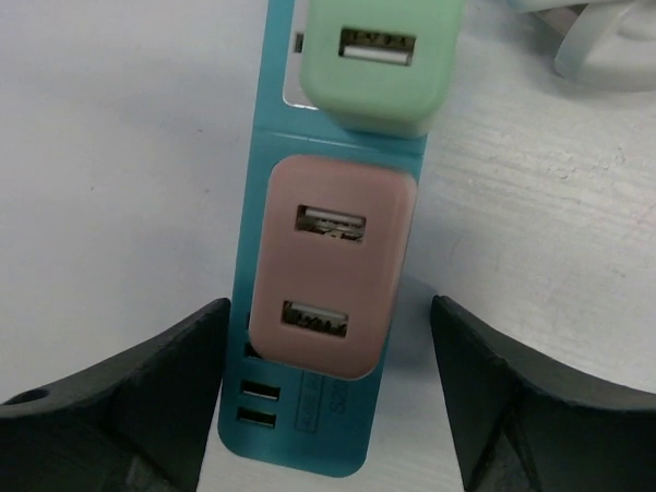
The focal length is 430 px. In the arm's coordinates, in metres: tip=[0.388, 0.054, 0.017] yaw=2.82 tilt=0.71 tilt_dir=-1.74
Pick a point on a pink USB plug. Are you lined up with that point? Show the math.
Pink USB plug: pixel (338, 216)
Spot straight below the gripper: (335, 298)
Gap right in the image ≈ 0.012 m
Gap up in the image ≈ 0.037 m
Image right, in the arm's axes = (cos(yaw), sin(yaw)) = (cos(2.82), sin(2.82)) = (-0.949, 0.316)
Image up, in the arm's axes = (-sin(yaw), cos(yaw)) = (-0.316, -0.949)
Move = gap right * image right + gap up * image up = 0.012 * (-0.949, 0.316) + 0.037 * (-0.316, -0.949) = (-0.023, -0.031) m
Target = tip + move = (0.388, 0.054) + (-0.023, -0.031) = (0.365, 0.023) m
Distance to move = sqrt((-0.023)^2 + (-0.031)^2) = 0.039 m
Lined up (within 0.02 m)? 0.039 >= 0.02, so no
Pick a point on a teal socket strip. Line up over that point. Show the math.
Teal socket strip: pixel (287, 416)
Spot straight below the gripper: (335, 298)
Gap right in the image ≈ -0.010 m
Gap up in the image ≈ -0.029 m
Image right, in the arm's axes = (cos(yaw), sin(yaw)) = (cos(2.82), sin(2.82)) = (-0.949, 0.316)
Image up, in the arm's axes = (-sin(yaw), cos(yaw)) = (-0.316, -0.949)
Move = gap right * image right + gap up * image up = -0.010 * (-0.949, 0.316) + (-0.029) * (-0.316, -0.949) = (0.019, 0.024) m
Target = tip + move = (0.388, 0.054) + (0.019, 0.024) = (0.407, 0.078) m
Distance to move = sqrt(0.019^2 + 0.024^2) = 0.031 m
Lined up to begin with (within 0.02 m)? 0.031 >= 0.02, so no
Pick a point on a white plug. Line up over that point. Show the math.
White plug: pixel (627, 22)
Spot straight below the gripper: (335, 298)
Gap right in the image ≈ 0.079 m
Gap up in the image ≈ 0.083 m
Image right, in the arm's axes = (cos(yaw), sin(yaw)) = (cos(2.82), sin(2.82)) = (-0.949, 0.316)
Image up, in the arm's axes = (-sin(yaw), cos(yaw)) = (-0.316, -0.949)
Move = gap right * image right + gap up * image up = 0.079 * (-0.949, 0.316) + 0.083 * (-0.316, -0.949) = (-0.101, -0.054) m
Target = tip + move = (0.388, 0.054) + (-0.101, -0.054) = (0.287, 0.000) m
Distance to move = sqrt((-0.101)^2 + (-0.054)^2) = 0.115 m
Lined up to begin with (within 0.02 m)? 0.115 >= 0.02, so no
